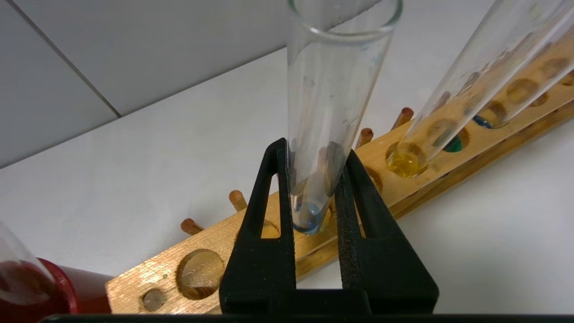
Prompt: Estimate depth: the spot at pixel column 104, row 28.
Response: 0.225 metres

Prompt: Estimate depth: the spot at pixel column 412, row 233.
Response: 0.223 metres

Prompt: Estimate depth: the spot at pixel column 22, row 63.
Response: 0.219 metres

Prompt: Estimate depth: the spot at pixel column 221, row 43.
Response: 0.284 metres

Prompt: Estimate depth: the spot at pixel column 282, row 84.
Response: 0.300 metres

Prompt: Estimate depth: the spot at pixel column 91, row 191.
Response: 0.258 metres

